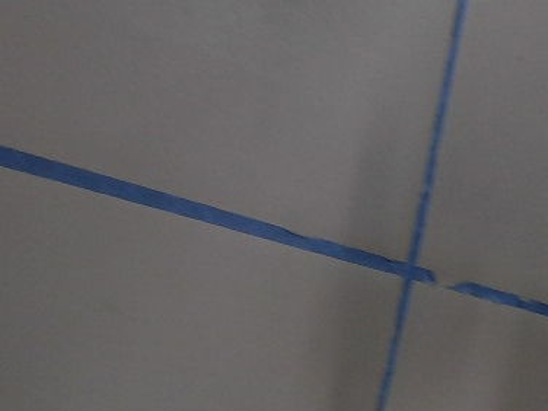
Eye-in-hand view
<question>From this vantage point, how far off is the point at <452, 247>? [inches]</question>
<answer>Seen from the camera, the point at <452, 247> lies at a depth of 18.6 in.</answer>
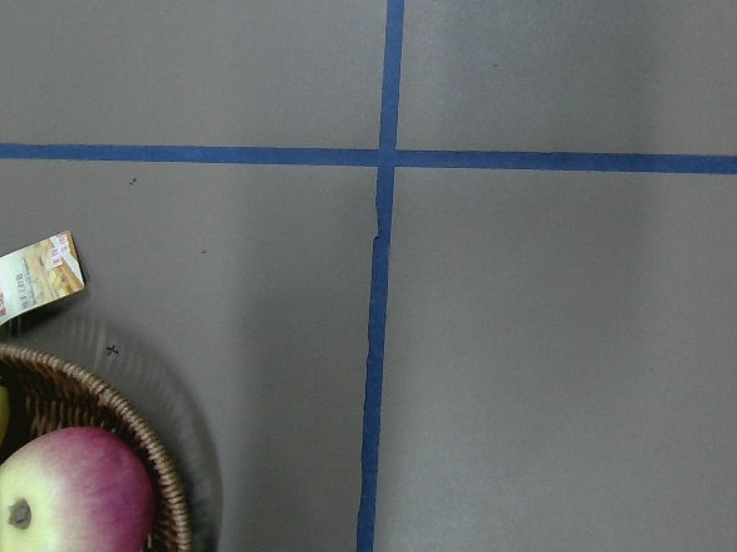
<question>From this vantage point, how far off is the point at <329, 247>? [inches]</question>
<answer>Seen from the camera, the point at <329, 247> lies at a depth of 13.4 in.</answer>
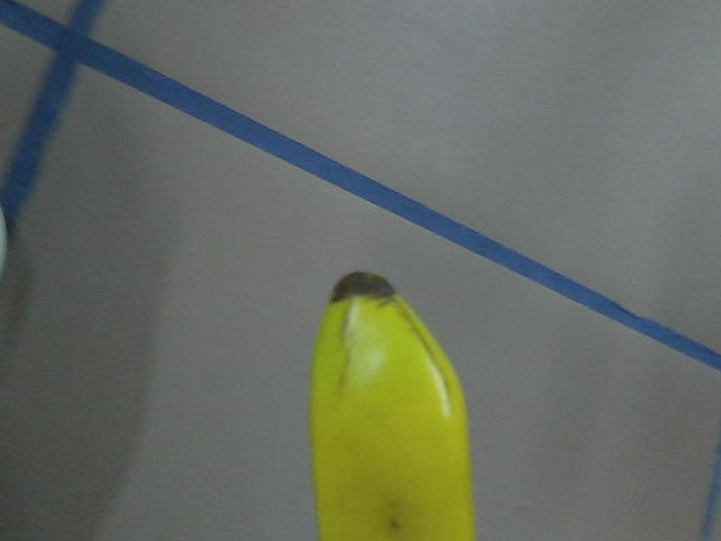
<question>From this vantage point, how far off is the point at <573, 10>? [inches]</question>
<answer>Seen from the camera, the point at <573, 10> lies at a depth of 13.6 in.</answer>
